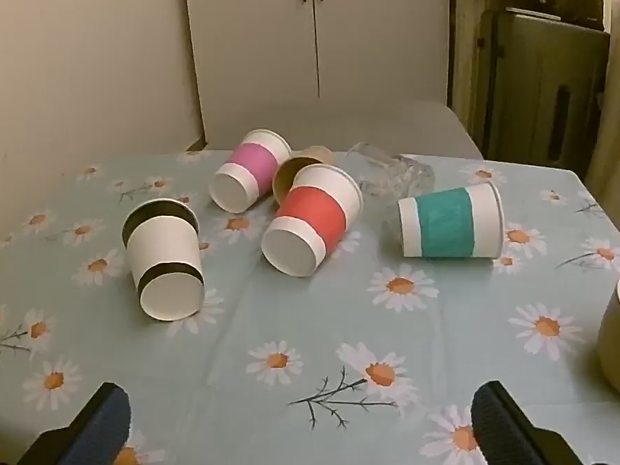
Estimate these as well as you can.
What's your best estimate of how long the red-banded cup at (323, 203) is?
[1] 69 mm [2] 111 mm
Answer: [2]
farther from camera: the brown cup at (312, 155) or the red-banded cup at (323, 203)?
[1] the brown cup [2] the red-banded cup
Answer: [1]
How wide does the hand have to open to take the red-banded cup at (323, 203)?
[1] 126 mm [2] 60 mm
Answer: [2]
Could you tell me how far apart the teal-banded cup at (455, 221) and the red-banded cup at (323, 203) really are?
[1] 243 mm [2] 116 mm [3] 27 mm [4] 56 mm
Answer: [2]
